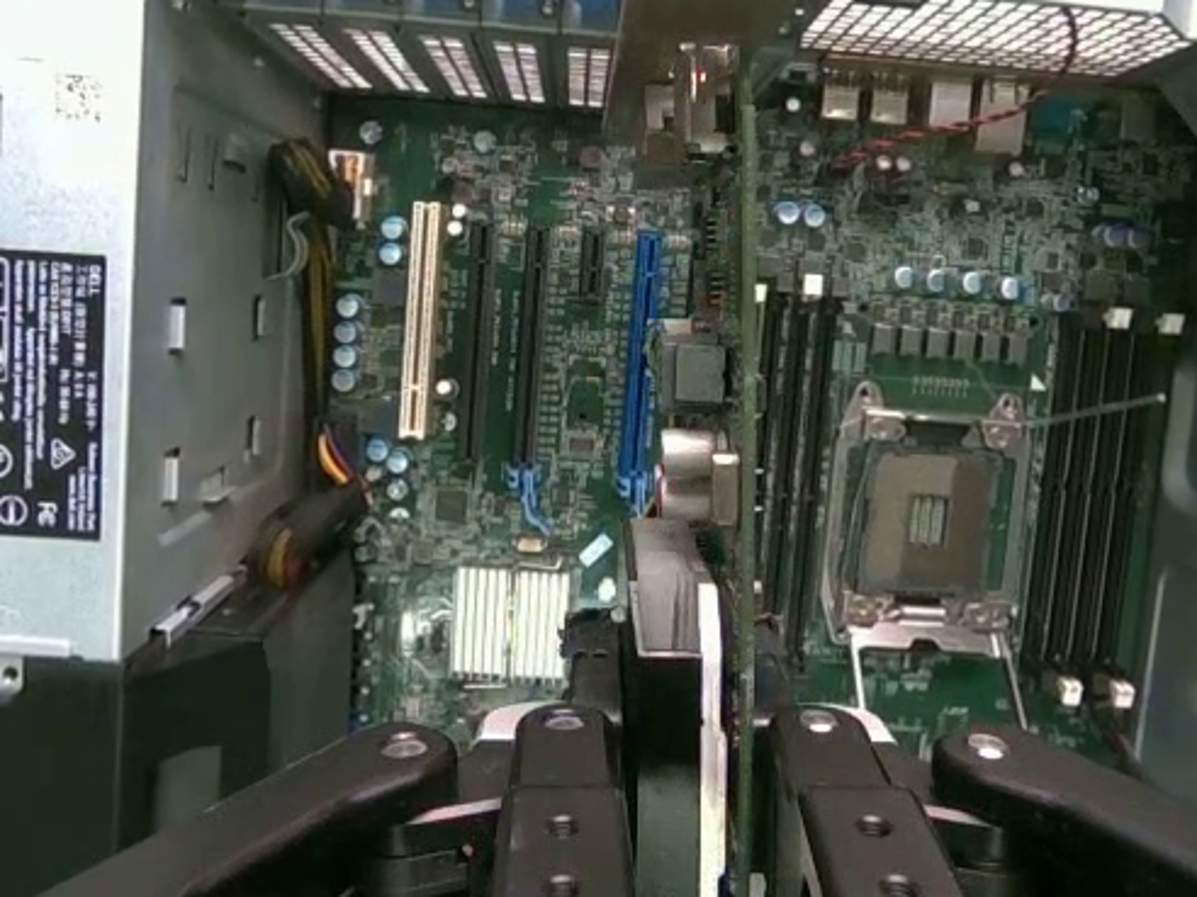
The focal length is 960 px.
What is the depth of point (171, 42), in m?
0.222
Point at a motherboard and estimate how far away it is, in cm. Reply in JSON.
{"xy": [967, 326], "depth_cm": 36.5}
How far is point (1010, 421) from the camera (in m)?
0.368
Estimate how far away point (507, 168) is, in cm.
35.5
